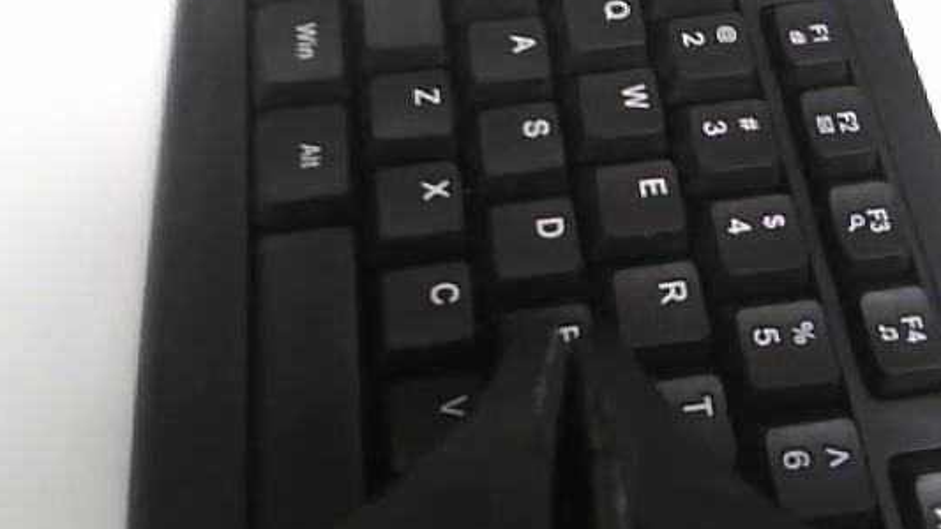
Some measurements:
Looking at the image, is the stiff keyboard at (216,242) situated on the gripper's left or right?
left
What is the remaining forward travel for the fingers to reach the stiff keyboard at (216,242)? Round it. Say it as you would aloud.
four centimetres
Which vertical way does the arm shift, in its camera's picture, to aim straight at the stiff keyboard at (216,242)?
up
